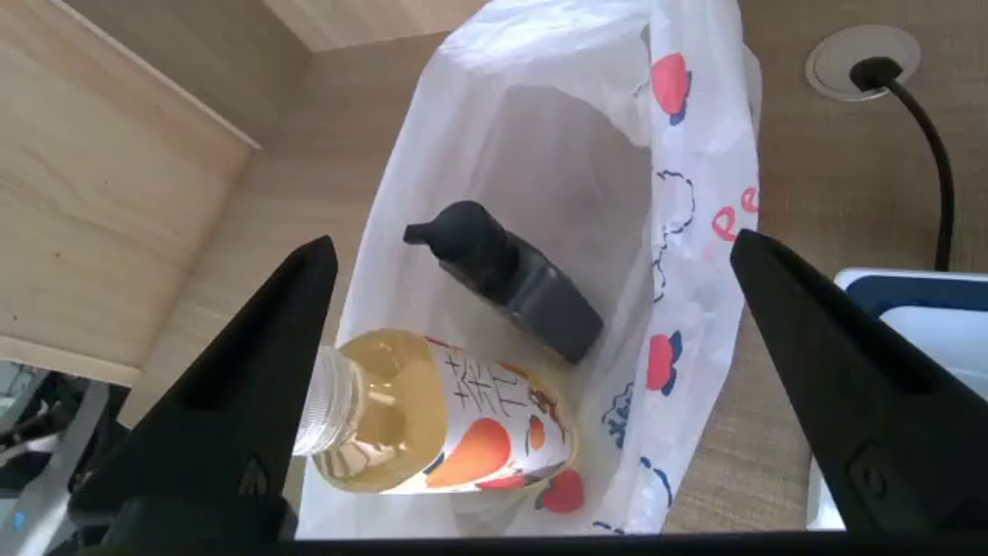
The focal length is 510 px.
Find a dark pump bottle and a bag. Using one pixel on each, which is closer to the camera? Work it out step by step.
Dark pump bottle: at (491, 261), depth ≈ 21.4 cm
Bag: at (578, 125), depth ≈ 34.2 cm
Compare the depths: 21.4 < 34.2
Closer to the camera: dark pump bottle
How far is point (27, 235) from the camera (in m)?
0.44
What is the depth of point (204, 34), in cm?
50.5
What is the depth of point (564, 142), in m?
0.34
